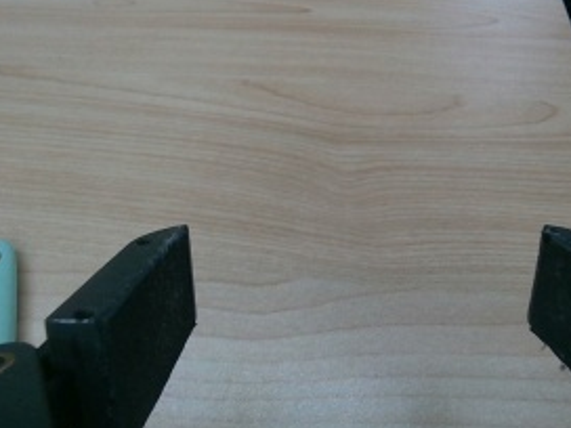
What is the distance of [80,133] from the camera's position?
19.9 centimetres

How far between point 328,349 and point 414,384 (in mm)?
28

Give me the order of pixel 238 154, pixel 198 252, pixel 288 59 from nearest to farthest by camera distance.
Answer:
pixel 198 252 < pixel 238 154 < pixel 288 59

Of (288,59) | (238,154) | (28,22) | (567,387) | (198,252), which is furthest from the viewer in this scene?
(28,22)

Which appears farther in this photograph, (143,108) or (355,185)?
(143,108)

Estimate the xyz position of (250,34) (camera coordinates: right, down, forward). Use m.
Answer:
(-0.017, -0.089, 0.229)

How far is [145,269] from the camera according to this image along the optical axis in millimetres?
78

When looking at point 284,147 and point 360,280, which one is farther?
point 284,147

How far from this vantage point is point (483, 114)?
193 mm

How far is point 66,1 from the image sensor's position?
25.1 centimetres

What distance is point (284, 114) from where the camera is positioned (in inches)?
7.82

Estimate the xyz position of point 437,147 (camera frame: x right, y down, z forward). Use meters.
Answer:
(0.063, -0.027, 0.184)

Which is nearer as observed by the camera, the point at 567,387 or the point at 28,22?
the point at 567,387

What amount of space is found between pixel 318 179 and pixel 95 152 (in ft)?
0.300

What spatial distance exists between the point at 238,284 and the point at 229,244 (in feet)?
0.053

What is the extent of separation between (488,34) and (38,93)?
21.4 centimetres

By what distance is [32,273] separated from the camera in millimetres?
164

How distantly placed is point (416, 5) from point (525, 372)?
19.0 centimetres

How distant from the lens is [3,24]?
0.243 meters

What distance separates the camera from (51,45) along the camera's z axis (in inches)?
9.11

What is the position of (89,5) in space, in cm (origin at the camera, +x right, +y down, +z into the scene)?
(-10.2, -10.9, 24.8)

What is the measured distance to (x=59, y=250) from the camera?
16.8cm

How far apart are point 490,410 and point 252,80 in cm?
16.3
